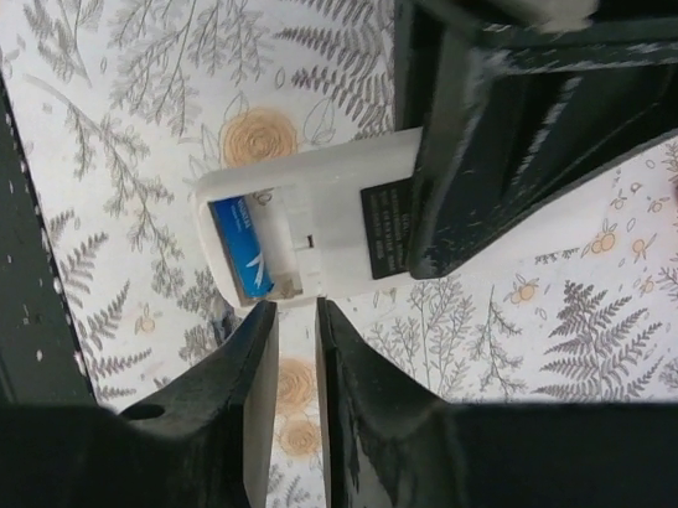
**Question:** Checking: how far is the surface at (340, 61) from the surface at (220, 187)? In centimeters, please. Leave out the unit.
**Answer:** 14.5

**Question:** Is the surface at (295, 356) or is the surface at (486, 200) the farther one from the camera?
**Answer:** surface at (295, 356)

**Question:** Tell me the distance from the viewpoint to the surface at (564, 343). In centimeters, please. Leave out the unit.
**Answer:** 37.1

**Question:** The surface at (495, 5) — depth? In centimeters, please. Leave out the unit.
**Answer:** 11.8

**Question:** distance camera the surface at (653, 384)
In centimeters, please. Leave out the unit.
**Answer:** 40.7

